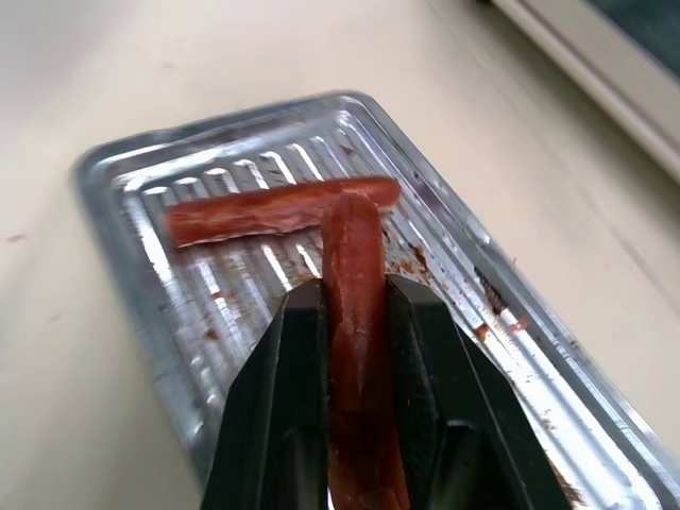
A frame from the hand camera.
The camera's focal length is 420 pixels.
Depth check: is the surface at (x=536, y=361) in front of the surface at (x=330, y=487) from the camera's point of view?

No.

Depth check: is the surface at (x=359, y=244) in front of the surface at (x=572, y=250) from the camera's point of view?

Yes.

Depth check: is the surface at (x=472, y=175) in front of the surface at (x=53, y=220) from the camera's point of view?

No.

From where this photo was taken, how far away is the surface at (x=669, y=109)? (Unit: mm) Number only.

199

